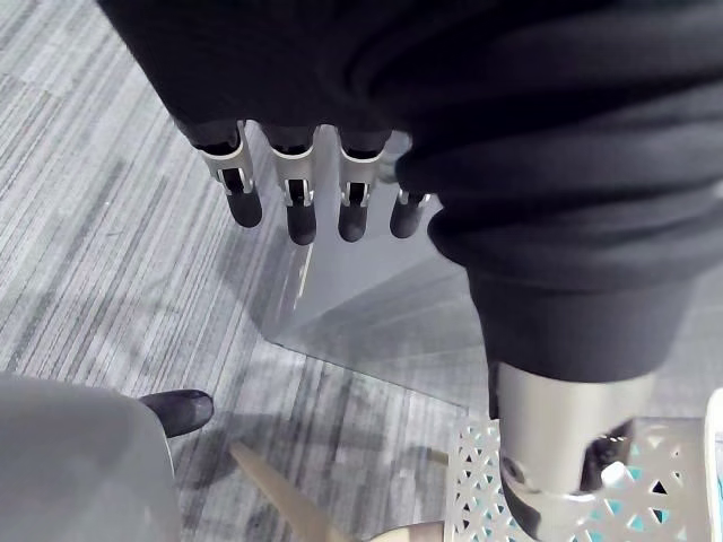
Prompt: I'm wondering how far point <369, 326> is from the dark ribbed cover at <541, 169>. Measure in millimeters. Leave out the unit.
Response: 375

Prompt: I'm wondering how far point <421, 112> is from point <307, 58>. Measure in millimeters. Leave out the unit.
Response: 25

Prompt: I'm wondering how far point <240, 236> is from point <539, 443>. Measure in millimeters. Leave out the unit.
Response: 623

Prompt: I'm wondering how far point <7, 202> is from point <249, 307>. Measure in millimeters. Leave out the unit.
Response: 371

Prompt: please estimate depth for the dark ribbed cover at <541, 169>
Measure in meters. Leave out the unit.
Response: 0.047

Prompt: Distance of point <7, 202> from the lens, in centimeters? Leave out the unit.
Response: 49.1

